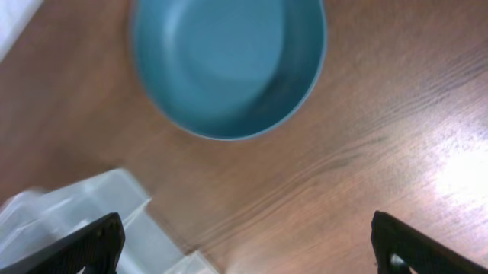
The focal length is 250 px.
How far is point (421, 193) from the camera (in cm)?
29.0
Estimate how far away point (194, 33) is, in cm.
29.9
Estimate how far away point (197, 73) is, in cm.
30.9
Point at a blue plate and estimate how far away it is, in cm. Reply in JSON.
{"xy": [229, 53], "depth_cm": 29.6}
